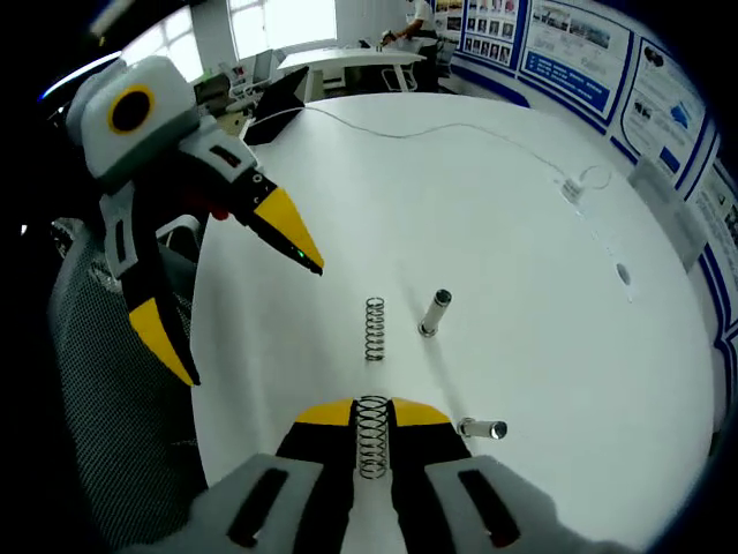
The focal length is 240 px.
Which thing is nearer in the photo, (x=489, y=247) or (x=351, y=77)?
(x=489, y=247)

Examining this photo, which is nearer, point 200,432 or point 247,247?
point 200,432

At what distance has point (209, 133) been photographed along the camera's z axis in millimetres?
103

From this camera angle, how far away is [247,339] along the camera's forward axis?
0.20 m

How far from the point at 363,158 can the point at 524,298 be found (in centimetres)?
29.3

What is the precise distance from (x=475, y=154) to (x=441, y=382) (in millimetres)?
373

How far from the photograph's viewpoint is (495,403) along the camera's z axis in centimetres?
16.9

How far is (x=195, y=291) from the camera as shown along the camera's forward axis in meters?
0.23

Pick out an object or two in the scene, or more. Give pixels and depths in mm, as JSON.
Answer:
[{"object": "loose spring", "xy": [375, 327], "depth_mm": 206}]

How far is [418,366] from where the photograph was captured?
0.19 m

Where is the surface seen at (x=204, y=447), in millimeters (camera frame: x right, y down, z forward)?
(-154, 148, 144)

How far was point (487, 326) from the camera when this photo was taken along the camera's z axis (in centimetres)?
20.4

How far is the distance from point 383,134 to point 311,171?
16.1 cm

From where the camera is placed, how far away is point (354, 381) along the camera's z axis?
0.18 m

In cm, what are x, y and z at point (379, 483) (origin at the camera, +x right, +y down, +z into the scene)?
(0.5, 15.0, 14.0)

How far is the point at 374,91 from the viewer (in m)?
1.82

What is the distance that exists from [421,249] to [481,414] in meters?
0.17

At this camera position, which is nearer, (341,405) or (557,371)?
(341,405)
